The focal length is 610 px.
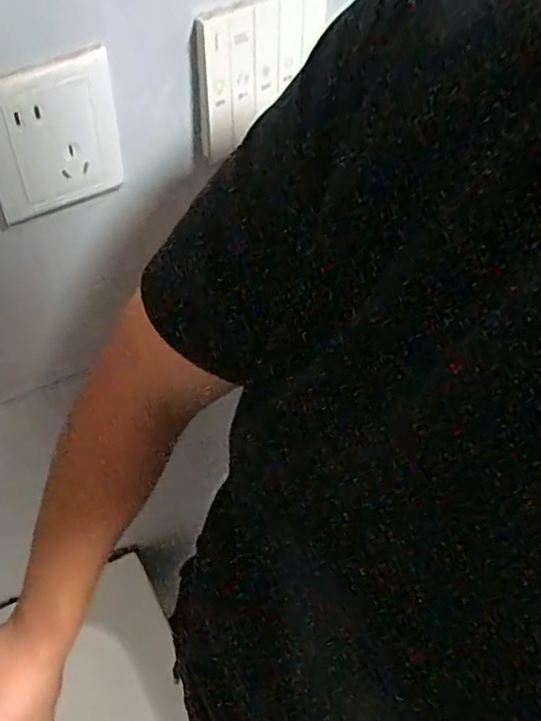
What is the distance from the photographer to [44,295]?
0.48 m

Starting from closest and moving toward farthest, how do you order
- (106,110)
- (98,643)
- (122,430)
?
(106,110) → (122,430) → (98,643)

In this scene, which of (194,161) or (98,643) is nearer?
(194,161)

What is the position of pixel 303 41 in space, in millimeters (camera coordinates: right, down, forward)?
(11, -197, 447)

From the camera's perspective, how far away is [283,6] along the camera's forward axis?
43.0 cm

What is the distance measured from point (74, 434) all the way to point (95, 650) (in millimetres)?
417

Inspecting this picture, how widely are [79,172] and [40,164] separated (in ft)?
0.09

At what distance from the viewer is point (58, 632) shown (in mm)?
472

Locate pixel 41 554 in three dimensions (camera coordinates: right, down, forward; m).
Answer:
(-0.198, 0.166, 0.472)

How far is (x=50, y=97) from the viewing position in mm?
378

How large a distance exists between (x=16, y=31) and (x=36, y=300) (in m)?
0.19

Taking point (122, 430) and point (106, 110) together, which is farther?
point (122, 430)

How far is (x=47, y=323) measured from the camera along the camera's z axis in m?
0.50

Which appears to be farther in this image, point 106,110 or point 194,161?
point 194,161

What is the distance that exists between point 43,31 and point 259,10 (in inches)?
5.28

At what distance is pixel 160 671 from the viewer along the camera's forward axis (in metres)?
0.72

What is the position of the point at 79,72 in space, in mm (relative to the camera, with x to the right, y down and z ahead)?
(-119, -165, 382)

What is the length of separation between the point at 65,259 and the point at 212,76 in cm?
15.9

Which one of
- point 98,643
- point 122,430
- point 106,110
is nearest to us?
point 106,110

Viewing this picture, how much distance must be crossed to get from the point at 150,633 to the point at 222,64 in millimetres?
643

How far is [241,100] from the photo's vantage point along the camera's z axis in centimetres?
44.8

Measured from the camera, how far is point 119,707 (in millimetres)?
680

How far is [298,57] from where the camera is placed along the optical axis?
45.2cm
